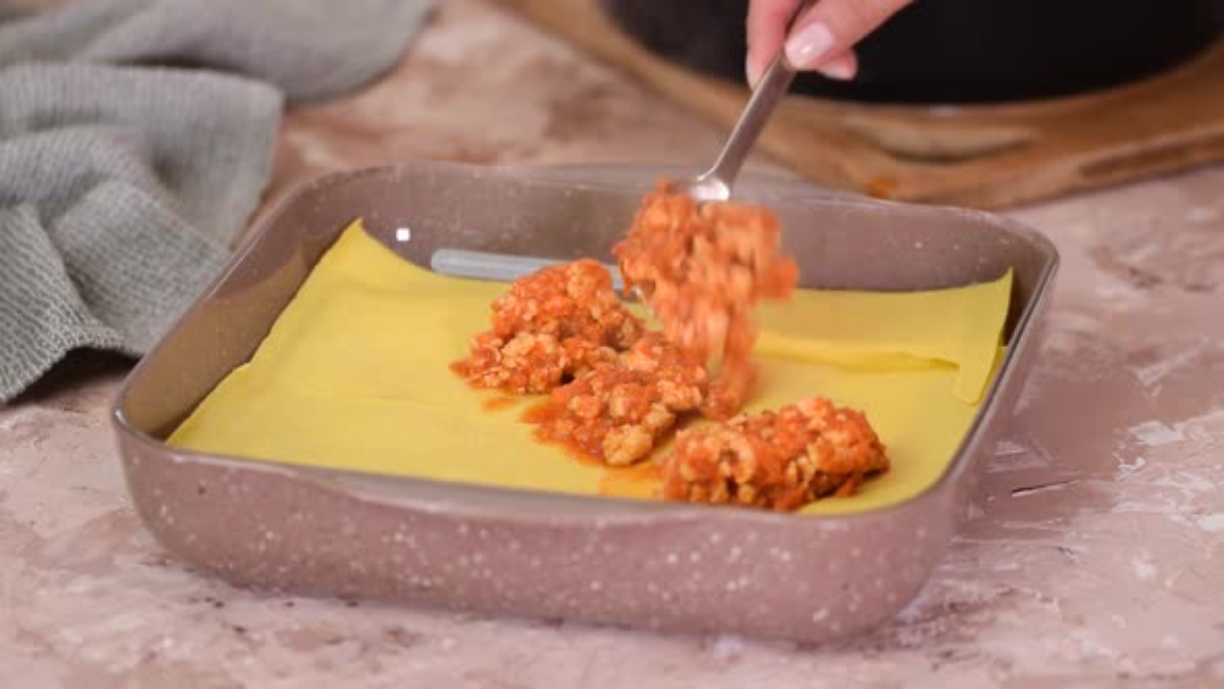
The longest measurement of the speckled ceramic baking dish near 554,528 is around 25.7 cm.
